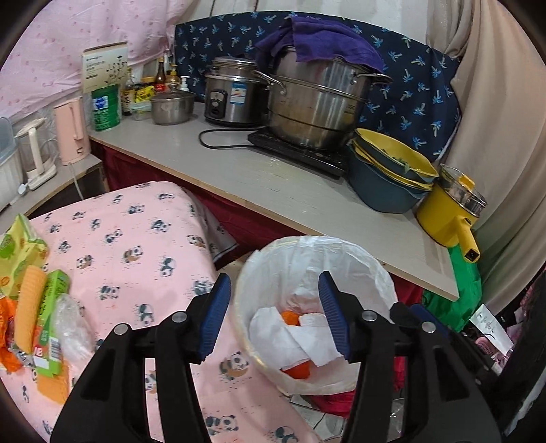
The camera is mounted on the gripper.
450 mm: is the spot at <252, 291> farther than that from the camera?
No.
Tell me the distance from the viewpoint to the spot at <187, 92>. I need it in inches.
25.3 in.
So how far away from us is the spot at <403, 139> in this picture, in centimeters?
60.6 cm.
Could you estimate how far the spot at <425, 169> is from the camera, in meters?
0.436 m.
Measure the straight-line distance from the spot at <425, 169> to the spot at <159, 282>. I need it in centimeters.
62.7 cm.
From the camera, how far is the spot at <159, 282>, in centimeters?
25.7 cm.
